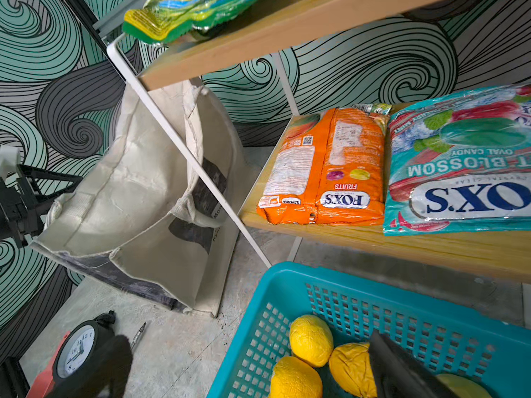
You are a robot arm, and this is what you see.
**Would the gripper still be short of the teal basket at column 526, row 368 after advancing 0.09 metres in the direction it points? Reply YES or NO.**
NO.

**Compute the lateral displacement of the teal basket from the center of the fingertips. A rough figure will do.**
0.21 metres right.

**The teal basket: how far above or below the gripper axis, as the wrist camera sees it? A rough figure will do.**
0.10 metres down.

